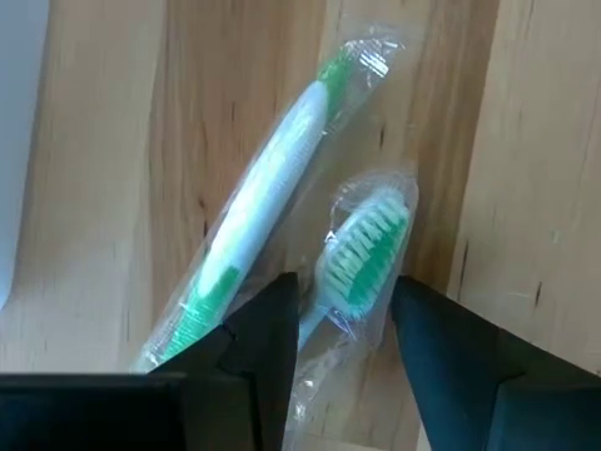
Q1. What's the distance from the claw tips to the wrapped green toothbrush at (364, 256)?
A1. approx. 1.6 centimetres

